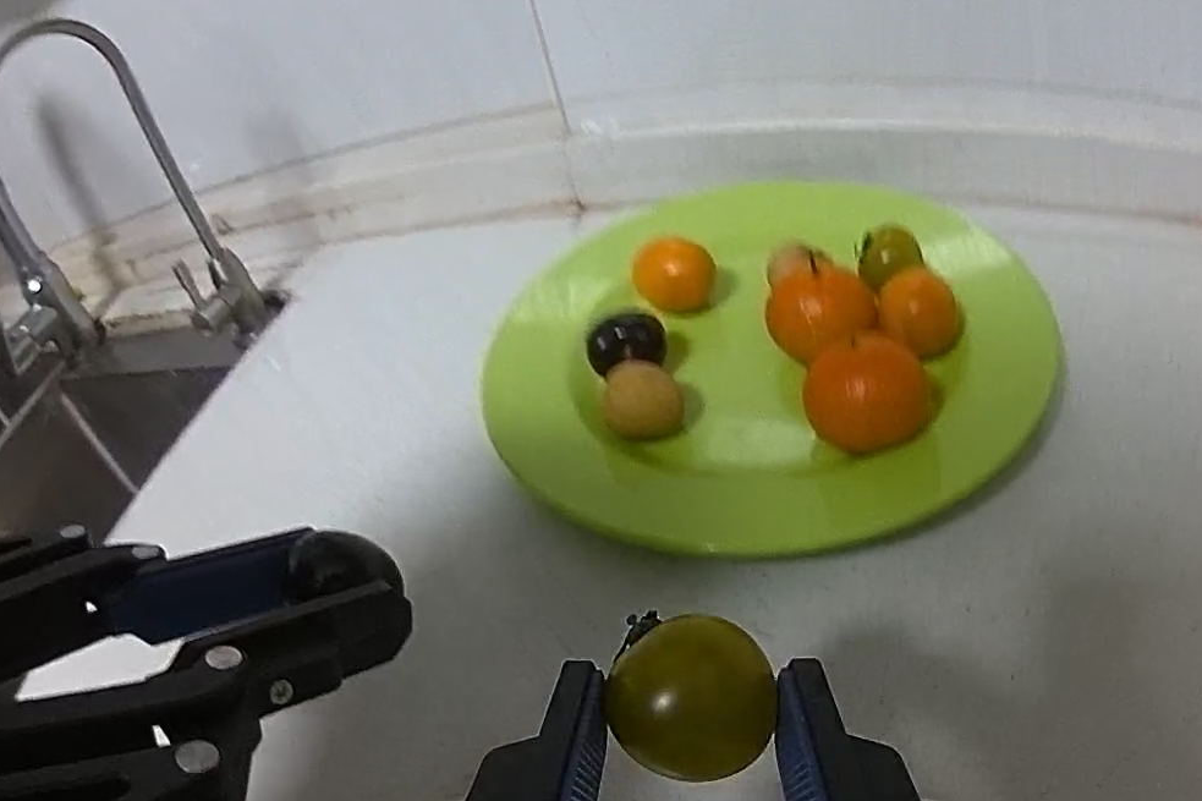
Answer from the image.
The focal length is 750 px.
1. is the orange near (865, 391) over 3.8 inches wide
No
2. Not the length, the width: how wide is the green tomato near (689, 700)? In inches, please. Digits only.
1.1
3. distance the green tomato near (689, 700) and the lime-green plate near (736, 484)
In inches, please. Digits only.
5.1
